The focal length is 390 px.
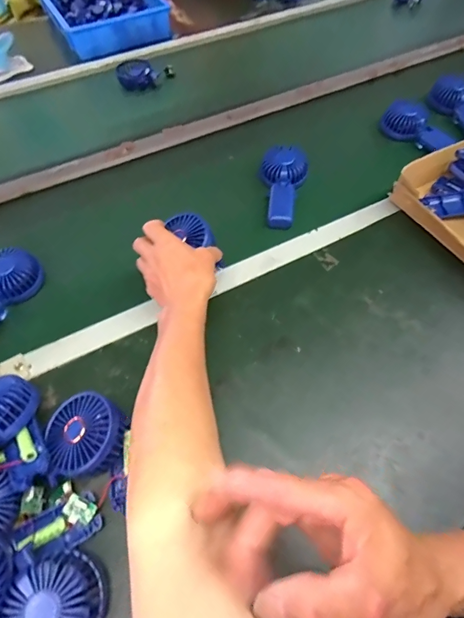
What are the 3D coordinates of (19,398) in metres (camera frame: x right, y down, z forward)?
(-0.245, 0.103, 0.446)

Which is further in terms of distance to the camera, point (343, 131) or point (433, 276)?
point (343, 131)

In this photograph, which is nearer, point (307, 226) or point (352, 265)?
point (352, 265)

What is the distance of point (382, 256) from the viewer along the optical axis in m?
0.595

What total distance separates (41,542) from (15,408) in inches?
5.59

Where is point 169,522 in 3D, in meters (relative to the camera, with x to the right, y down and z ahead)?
(-0.040, 0.135, 0.244)

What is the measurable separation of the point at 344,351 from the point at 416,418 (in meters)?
0.116

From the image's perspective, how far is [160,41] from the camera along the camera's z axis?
1077 millimetres

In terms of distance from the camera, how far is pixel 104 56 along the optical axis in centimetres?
100.4

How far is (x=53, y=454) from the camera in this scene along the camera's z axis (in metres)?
0.422

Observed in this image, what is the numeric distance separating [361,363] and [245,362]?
0.155 metres

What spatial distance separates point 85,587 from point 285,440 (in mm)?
243

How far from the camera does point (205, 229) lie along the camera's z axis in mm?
522

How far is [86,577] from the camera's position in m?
0.359

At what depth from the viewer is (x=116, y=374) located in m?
0.517

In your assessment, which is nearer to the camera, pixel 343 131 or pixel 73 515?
pixel 73 515

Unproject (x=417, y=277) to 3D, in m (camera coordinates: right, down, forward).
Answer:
(0.276, -0.048, 0.575)

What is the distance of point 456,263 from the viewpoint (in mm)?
591

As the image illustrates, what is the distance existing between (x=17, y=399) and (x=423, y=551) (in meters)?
0.420

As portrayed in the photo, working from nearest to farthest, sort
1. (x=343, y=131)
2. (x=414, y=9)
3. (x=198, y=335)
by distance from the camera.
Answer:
(x=198, y=335), (x=343, y=131), (x=414, y=9)

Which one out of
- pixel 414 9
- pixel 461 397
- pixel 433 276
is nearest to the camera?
pixel 461 397

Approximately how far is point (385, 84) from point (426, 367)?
767 millimetres

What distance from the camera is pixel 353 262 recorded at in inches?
23.41
